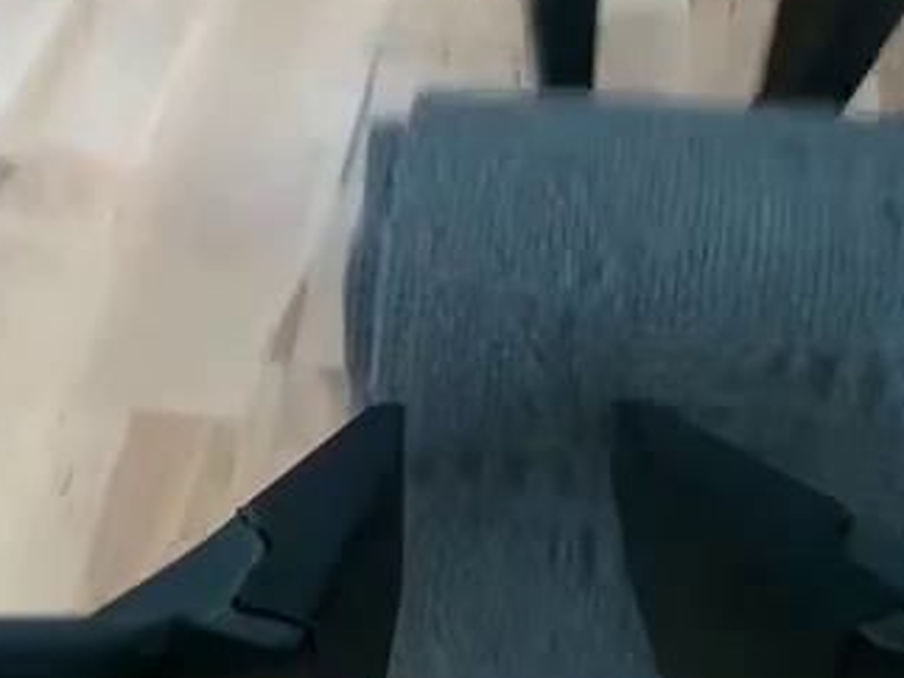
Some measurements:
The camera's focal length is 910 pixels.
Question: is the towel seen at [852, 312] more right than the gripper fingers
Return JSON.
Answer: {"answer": true}

